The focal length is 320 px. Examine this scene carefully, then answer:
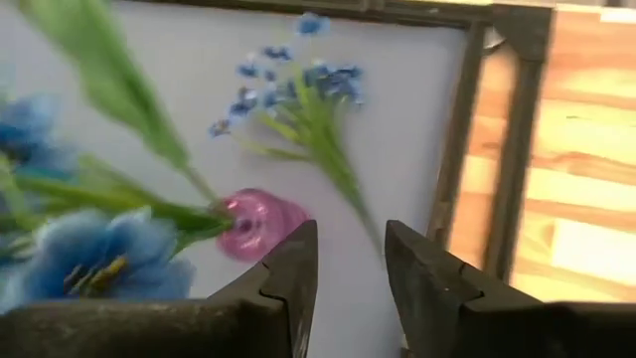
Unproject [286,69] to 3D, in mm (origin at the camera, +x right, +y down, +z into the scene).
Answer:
(-43, -131, 377)

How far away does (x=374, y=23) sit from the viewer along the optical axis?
36.7cm

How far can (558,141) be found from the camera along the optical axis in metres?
0.285

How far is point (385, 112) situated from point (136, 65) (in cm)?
34.2

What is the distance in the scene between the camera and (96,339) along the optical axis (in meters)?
0.034

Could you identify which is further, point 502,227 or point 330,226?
point 330,226

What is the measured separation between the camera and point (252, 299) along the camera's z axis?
57mm

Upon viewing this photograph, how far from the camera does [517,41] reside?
1.007 feet

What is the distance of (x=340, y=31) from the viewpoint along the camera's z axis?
37.4 cm

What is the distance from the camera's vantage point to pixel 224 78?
0.393m

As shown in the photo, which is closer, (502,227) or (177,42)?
(502,227)

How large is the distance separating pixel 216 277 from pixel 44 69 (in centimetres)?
42.1

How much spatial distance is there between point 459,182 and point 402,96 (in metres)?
0.107

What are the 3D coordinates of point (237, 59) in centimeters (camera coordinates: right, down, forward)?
(-10.7, -15.0, 39.6)

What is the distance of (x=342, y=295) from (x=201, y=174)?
8.14 inches

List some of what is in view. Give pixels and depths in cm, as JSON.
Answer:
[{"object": "blue spray", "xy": [309, 94], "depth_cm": 36.1}]

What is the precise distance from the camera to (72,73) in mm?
453

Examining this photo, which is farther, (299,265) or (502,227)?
(502,227)
